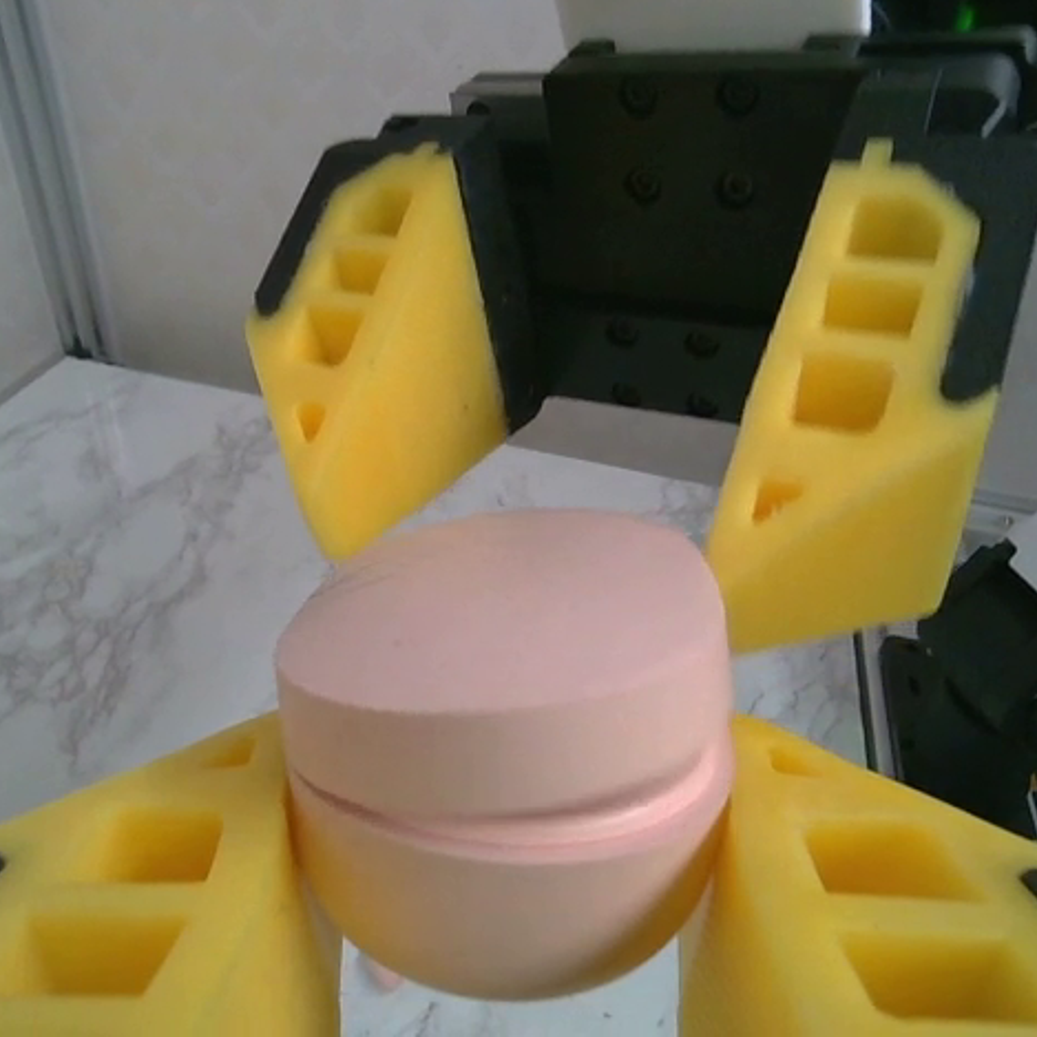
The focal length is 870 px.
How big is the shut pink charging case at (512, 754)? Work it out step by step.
True span ≈ 4.6 cm
Endpoints: (483, 517), (543, 995)
Span in the image = sqrt((543 - 483)^2 + (995 - 517)^2) = 482 px
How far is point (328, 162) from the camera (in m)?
0.142
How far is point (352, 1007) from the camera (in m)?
0.380
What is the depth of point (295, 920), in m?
0.066
